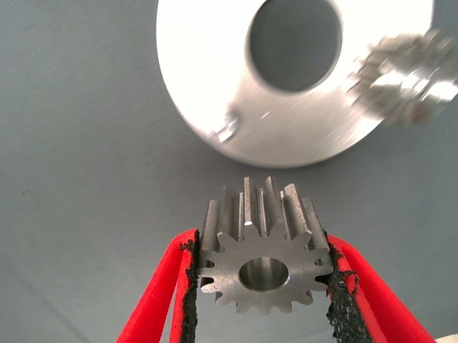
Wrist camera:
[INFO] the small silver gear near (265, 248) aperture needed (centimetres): 3.7
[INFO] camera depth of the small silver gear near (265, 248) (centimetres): 8.0
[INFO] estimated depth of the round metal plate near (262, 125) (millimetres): 162
